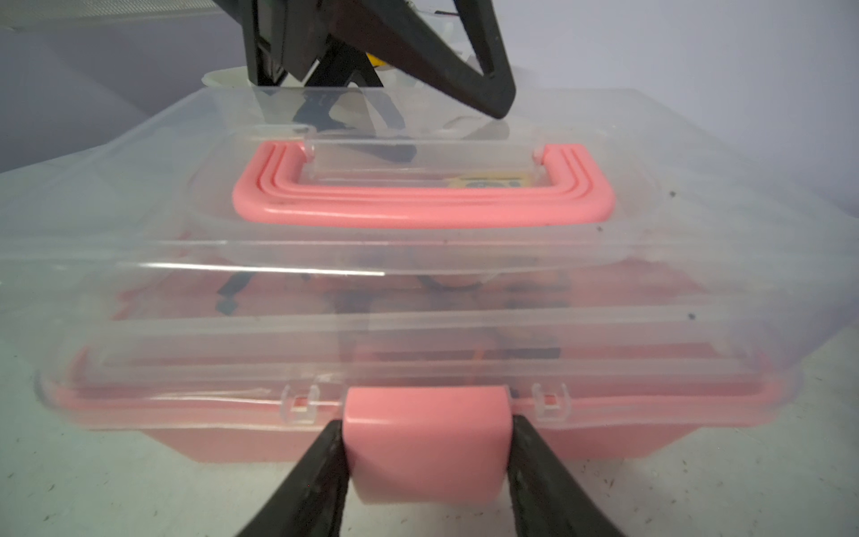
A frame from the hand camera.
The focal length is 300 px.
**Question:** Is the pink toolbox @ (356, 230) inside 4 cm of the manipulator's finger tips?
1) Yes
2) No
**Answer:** 2) No

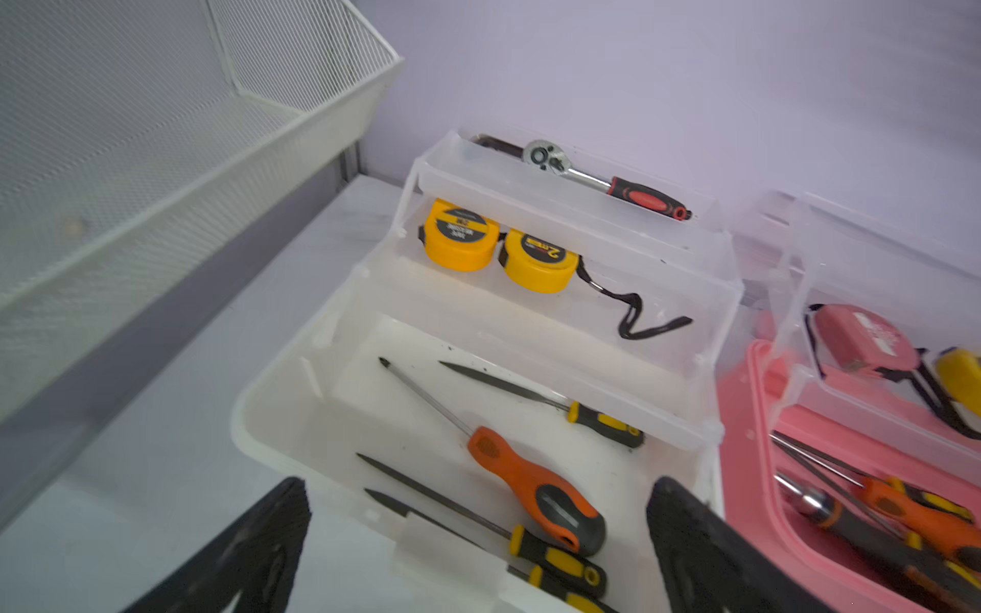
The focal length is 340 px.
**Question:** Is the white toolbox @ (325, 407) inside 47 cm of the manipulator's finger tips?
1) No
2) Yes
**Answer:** 2) Yes

